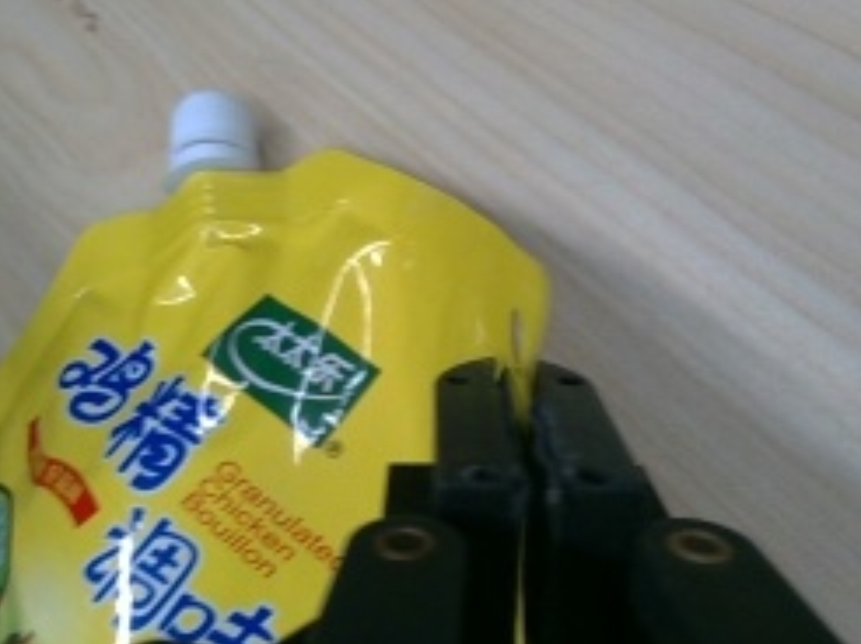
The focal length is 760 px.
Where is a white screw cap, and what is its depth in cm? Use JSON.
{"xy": [215, 131], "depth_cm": 17.0}
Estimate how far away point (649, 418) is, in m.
0.14
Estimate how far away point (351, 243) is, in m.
0.15
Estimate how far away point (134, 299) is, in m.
0.17
